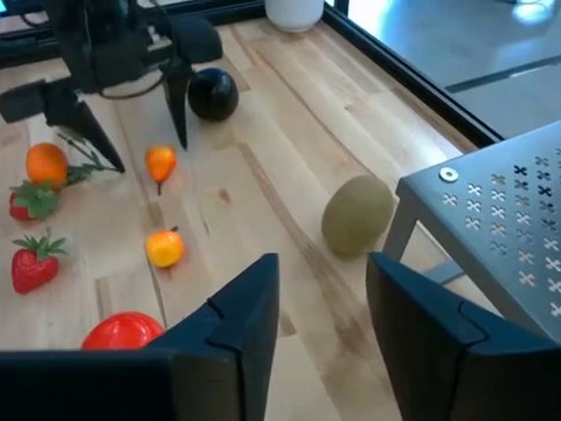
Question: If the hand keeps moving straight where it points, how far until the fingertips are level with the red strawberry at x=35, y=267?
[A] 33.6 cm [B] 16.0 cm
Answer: [B]

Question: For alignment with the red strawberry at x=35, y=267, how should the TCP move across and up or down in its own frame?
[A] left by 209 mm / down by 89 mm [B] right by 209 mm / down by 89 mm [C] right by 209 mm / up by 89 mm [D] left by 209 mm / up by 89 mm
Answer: [A]

